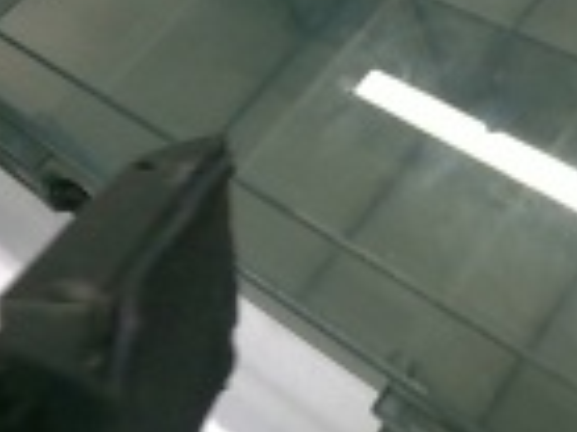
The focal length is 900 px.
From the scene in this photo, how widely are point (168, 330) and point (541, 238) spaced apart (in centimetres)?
8.4

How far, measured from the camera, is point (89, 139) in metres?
0.19

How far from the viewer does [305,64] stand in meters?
0.23

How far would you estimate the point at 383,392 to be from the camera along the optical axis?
142mm

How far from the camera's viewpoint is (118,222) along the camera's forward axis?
0.08 metres

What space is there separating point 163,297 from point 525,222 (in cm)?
8.4

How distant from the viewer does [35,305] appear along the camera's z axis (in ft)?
0.24

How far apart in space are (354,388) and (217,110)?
7.8 centimetres

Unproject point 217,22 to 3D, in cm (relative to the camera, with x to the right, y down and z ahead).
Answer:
(-1.6, -4.5, 21.1)

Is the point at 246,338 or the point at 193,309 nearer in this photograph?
the point at 193,309

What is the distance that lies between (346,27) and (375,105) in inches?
1.37

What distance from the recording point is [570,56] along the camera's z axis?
6.06 inches

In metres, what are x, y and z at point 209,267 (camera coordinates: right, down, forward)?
(-0.007, 0.005, 0.091)

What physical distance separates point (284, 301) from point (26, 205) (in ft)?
0.36

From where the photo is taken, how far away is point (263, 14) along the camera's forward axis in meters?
0.22

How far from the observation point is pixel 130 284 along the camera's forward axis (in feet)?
0.24

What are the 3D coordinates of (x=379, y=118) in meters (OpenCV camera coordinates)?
(0.019, -0.020, 0.184)

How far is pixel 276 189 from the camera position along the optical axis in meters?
0.17

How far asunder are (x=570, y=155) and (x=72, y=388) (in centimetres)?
10.3
